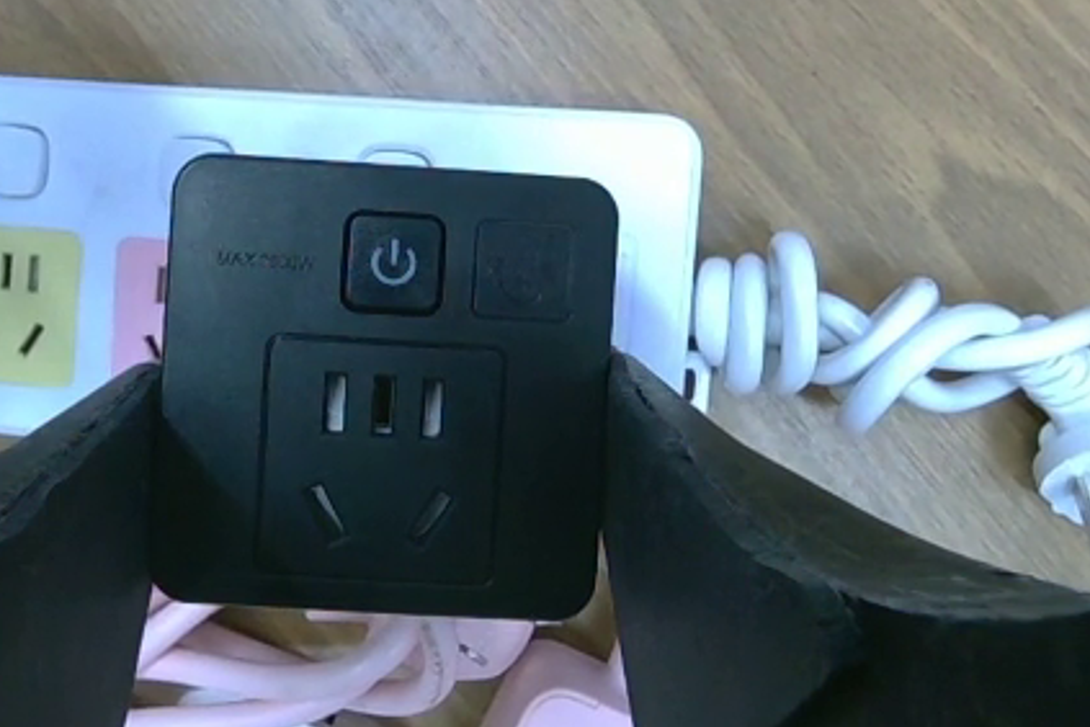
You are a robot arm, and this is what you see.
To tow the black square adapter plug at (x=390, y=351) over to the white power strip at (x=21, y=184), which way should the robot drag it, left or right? left
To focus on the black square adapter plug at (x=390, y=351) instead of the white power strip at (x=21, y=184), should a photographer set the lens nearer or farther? nearer
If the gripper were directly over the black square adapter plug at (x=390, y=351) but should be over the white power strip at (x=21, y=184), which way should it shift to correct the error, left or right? left
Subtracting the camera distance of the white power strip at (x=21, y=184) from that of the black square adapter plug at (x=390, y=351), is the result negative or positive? negative
